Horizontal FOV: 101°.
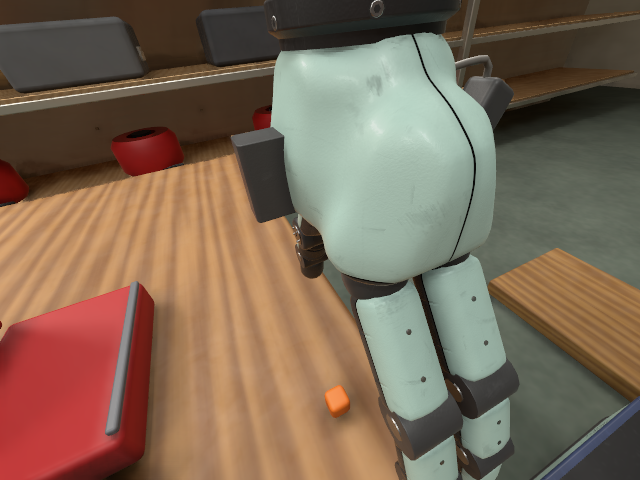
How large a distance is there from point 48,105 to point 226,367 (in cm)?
166.5

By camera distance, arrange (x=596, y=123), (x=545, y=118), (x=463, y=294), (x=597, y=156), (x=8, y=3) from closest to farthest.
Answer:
(x=463, y=294)
(x=8, y=3)
(x=597, y=156)
(x=596, y=123)
(x=545, y=118)

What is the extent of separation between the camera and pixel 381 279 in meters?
0.083

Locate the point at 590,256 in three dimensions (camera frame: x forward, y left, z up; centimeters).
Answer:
(145.5, -148.4, -9.0)

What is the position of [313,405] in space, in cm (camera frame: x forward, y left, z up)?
(28.3, 0.7, -17.7)

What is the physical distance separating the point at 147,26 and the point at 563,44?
481.6 cm

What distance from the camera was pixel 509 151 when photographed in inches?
104.26

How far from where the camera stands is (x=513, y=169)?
233.8 cm

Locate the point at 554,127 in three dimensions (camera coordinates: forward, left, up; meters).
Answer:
(3.067, -2.711, 1.301)

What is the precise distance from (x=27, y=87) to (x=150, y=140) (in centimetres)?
53.2

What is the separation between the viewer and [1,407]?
0.261m

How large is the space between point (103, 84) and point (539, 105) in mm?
5057

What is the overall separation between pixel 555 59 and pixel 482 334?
526.5 centimetres

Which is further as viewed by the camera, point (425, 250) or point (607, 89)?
point (607, 89)

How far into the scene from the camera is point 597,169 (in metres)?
2.207

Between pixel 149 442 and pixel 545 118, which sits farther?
pixel 545 118

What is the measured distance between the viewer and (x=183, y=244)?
537mm

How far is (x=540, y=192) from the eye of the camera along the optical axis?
6.583 ft

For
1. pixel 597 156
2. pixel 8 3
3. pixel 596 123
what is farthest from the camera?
pixel 596 123

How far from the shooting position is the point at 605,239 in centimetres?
154.9

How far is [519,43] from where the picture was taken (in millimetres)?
3184

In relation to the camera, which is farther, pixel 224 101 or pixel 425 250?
pixel 224 101

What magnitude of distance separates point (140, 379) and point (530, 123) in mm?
4350
